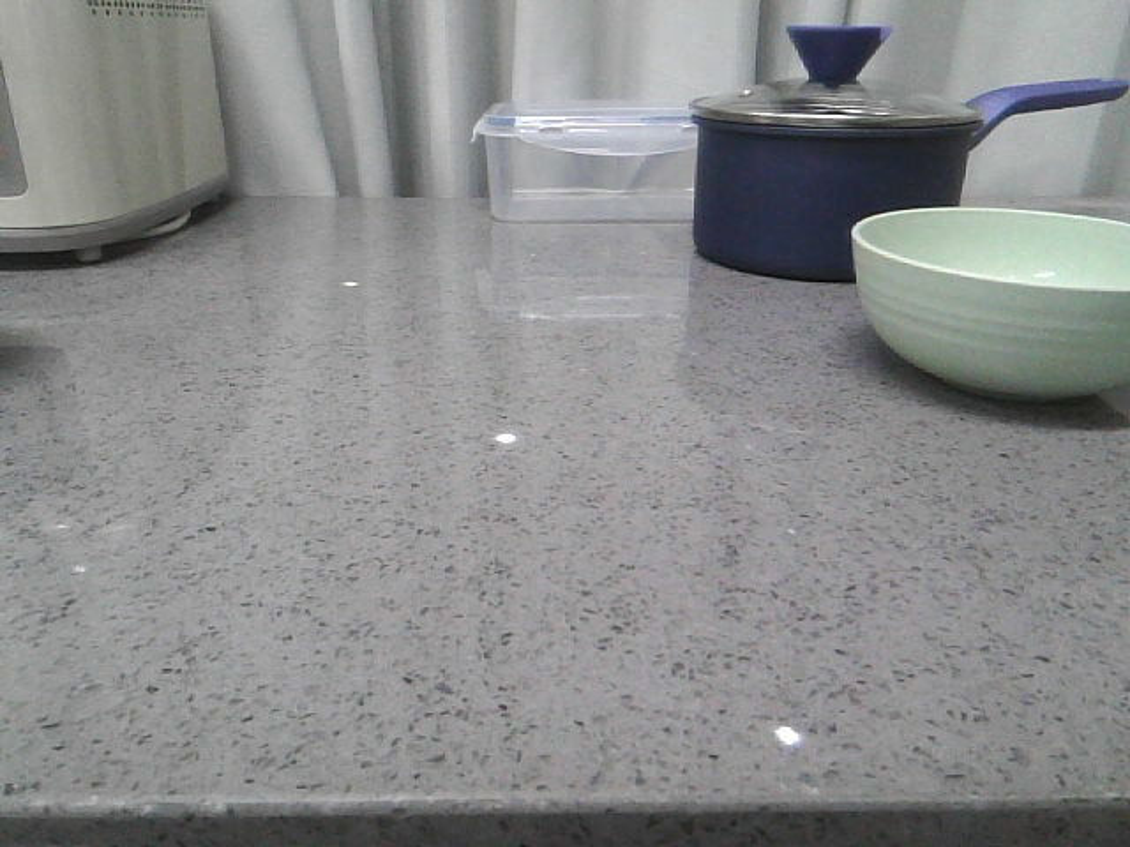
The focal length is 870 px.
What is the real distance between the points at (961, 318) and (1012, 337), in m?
0.018
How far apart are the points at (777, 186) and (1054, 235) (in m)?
0.145
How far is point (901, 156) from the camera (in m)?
0.470
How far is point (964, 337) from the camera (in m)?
0.312
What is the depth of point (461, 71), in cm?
73.8
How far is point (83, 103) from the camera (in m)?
0.496
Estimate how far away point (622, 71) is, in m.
0.789
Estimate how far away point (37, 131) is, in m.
0.485
